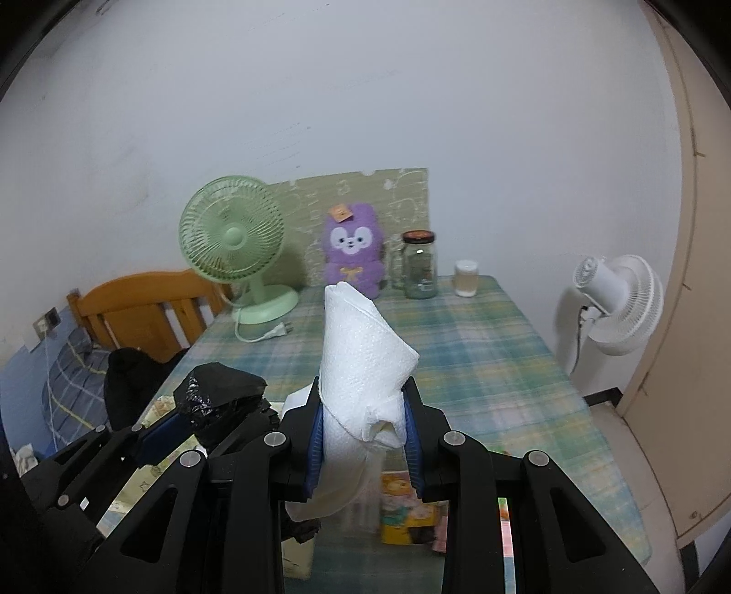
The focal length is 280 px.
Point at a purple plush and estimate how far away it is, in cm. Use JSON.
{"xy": [351, 244], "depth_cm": 60.4}
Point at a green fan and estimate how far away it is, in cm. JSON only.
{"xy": [232, 223], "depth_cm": 46.0}
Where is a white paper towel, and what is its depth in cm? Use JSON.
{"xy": [366, 363], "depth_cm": 9.9}
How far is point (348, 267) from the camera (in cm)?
61.0
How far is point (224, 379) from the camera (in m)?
0.133
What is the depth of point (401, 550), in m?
0.196
